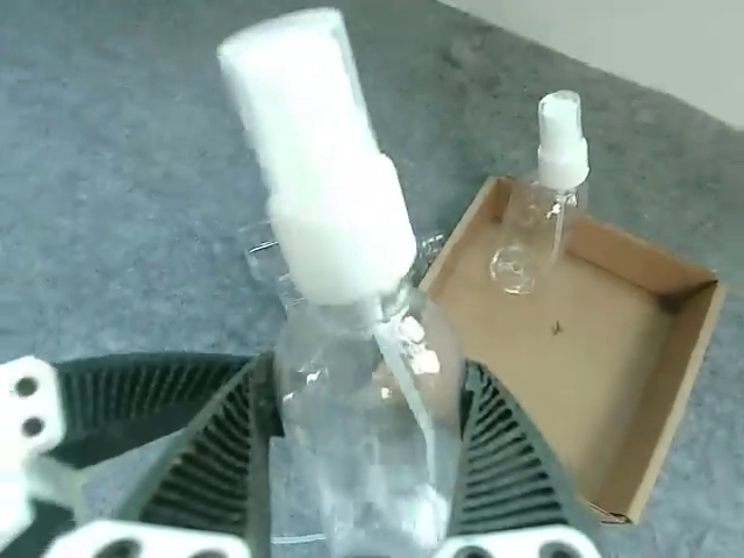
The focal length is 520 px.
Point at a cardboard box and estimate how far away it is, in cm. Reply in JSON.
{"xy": [598, 351], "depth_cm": 32.9}
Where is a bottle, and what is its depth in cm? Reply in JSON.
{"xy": [546, 202], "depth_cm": 27.4}
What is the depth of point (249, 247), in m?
0.368
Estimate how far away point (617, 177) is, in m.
0.387
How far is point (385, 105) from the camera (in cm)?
42.1
